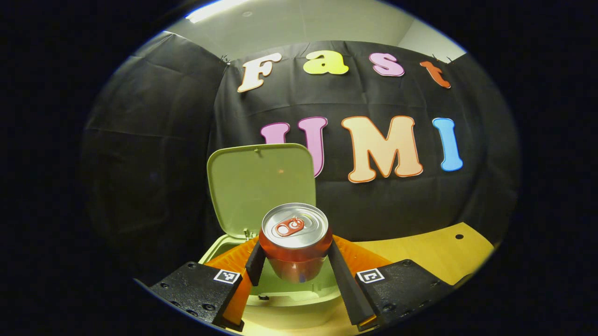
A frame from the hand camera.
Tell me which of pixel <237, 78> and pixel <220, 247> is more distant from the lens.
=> pixel <237, 78>
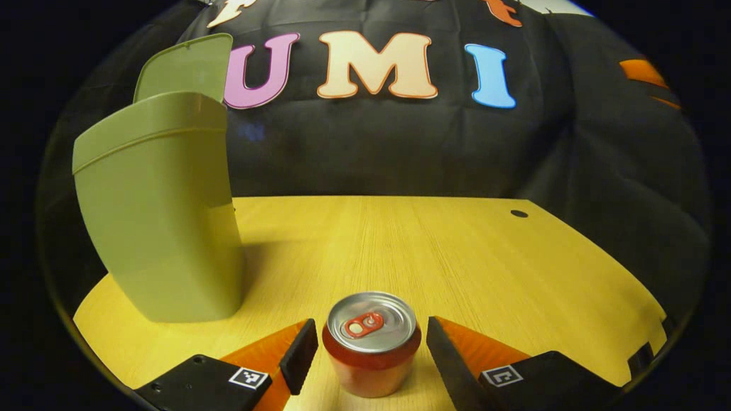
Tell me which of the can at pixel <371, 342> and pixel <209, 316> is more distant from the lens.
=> pixel <209, 316>
